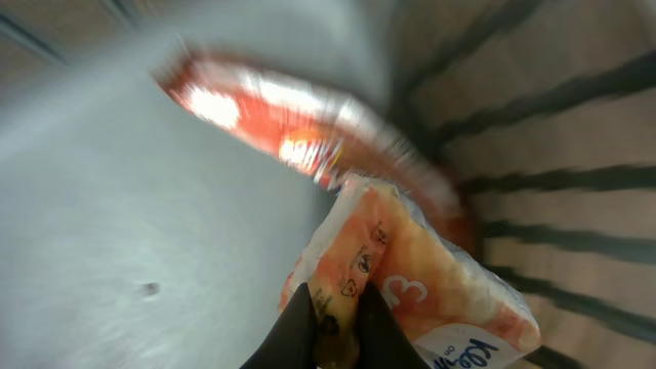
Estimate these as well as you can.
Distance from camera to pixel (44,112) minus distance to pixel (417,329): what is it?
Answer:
It's 0.069 metres deeper.
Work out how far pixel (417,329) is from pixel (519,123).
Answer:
Around 0.104 metres.
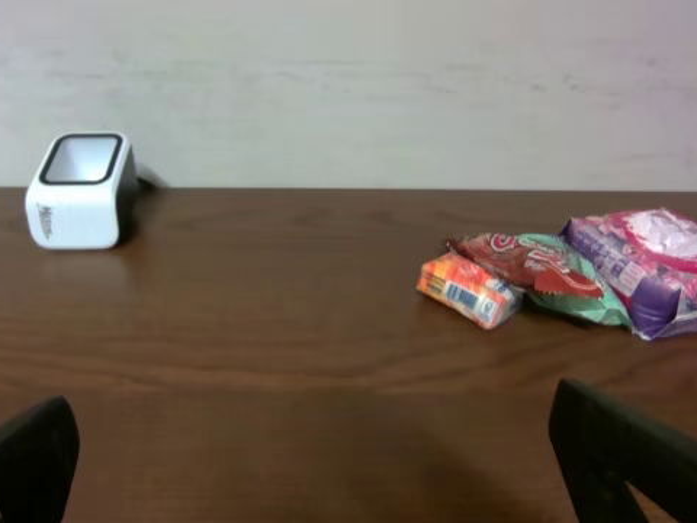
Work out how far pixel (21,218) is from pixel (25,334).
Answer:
Around 0.232 metres.
